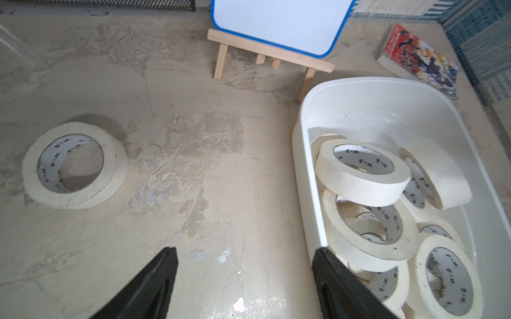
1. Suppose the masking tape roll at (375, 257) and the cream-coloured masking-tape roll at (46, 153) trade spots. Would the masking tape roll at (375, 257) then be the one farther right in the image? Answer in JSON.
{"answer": "no"}
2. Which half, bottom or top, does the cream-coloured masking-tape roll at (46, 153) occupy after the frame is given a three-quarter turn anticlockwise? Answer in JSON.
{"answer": "top"}
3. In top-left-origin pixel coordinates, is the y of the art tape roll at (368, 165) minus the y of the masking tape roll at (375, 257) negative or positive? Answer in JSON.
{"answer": "negative"}
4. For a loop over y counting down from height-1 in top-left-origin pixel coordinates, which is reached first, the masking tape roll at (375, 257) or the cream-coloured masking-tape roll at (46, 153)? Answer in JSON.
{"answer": "the masking tape roll"}
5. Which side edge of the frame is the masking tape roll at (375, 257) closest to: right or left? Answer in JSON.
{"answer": "right"}
